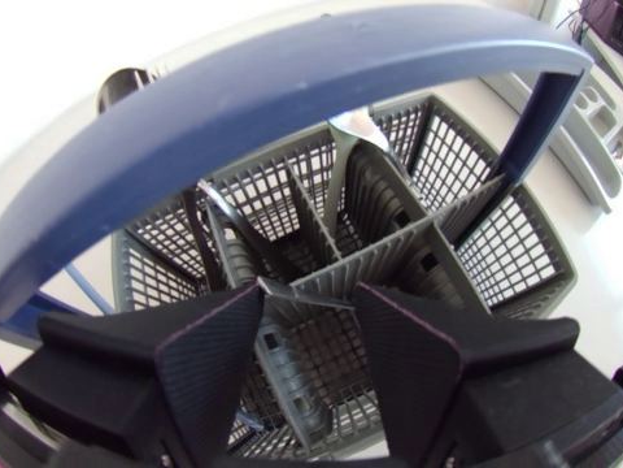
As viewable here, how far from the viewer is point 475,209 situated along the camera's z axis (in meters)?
0.156

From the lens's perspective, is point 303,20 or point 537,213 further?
point 303,20

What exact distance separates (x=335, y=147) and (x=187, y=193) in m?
0.086

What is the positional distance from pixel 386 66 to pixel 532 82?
0.463 metres

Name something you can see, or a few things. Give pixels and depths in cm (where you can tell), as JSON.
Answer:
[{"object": "basket", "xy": [502, 247]}, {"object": "blue handle", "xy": [293, 90], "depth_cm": 3.2}]

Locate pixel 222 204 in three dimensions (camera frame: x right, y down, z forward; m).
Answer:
(-0.048, -0.015, 0.153)

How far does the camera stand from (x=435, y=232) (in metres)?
0.136

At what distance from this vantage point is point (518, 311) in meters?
0.136

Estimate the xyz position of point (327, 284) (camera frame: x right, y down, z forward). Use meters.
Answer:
(0.008, 0.024, 0.138)

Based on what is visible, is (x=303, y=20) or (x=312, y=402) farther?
(x=303, y=20)

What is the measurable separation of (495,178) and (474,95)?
275 mm

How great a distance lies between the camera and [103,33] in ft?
1.099

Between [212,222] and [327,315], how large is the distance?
113mm

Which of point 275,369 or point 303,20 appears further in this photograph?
point 303,20

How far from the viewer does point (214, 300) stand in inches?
3.01

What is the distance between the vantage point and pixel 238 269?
0.515 ft

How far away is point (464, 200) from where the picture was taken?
13.4 cm

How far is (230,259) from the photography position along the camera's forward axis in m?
0.154
